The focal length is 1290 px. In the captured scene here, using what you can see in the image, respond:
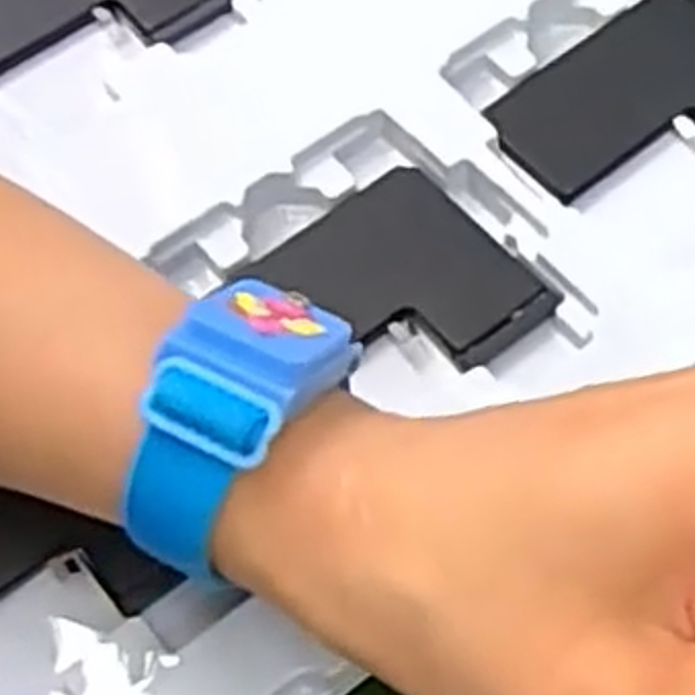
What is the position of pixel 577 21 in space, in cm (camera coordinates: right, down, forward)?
(6.7, -9.5, 37.7)

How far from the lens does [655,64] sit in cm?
36.8

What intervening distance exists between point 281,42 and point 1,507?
15.6 cm

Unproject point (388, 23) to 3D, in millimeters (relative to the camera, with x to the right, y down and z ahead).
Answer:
(12, -93, 370)

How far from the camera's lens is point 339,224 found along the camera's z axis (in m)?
0.348

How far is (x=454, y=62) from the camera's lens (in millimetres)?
364

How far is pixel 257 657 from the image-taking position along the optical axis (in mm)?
278

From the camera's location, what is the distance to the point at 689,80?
0.362 m

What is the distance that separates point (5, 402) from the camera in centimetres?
25.0

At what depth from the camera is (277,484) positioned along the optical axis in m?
0.228

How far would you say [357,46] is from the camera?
0.365m

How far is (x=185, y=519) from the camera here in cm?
23.4

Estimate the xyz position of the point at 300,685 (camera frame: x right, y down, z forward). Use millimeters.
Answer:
(-10, 73, 279)
